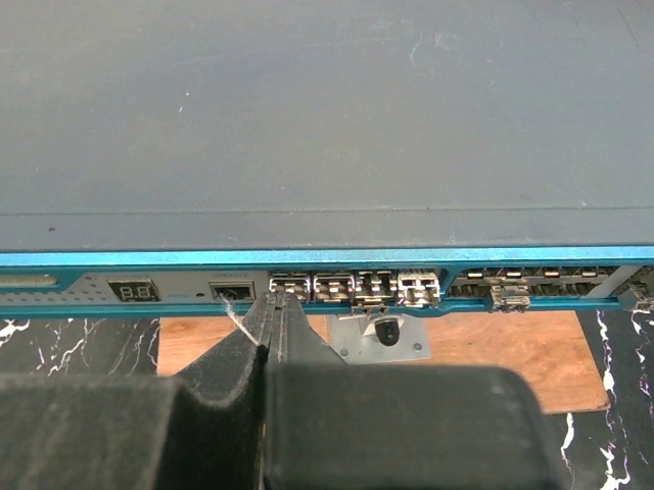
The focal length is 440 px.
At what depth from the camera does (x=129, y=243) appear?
139mm

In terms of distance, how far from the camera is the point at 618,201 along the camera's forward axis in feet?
0.539

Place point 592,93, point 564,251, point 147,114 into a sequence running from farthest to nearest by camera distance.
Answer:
1. point 592,93
2. point 147,114
3. point 564,251

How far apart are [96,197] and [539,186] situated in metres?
0.158

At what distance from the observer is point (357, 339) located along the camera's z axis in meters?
0.449

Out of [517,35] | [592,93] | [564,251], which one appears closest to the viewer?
[564,251]

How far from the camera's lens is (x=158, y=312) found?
166 millimetres

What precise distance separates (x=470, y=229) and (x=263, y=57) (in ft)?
0.403

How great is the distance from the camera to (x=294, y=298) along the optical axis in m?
0.134

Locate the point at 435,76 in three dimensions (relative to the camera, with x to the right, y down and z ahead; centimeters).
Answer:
(4.8, -7.5, 20.1)

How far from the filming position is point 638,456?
436 millimetres

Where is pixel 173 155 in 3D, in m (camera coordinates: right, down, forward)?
(-0.058, -0.034, 0.163)

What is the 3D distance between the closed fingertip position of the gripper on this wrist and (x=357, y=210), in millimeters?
42

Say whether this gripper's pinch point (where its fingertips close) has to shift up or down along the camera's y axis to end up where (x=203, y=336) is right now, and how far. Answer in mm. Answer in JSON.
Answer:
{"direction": "down", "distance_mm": 73}

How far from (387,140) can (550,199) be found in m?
0.062

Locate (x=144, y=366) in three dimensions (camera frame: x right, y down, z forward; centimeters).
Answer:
(-18.2, 12.2, 42.7)

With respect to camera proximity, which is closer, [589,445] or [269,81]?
[269,81]

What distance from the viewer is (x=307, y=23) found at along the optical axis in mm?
221

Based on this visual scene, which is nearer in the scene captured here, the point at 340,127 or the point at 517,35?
the point at 340,127

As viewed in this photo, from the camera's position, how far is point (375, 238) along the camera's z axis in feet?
0.482

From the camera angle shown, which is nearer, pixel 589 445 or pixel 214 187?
pixel 214 187

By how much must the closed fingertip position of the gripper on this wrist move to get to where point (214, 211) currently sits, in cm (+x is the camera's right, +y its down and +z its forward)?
(-2.1, -3.0, 0.1)

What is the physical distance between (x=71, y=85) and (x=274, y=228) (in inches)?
4.67

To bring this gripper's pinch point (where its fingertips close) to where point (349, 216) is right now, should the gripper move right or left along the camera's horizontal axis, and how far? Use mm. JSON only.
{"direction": "right", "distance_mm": 25}

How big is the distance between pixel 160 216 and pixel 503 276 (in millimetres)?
122

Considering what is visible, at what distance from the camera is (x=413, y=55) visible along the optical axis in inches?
8.25

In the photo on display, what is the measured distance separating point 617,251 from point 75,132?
0.660 feet
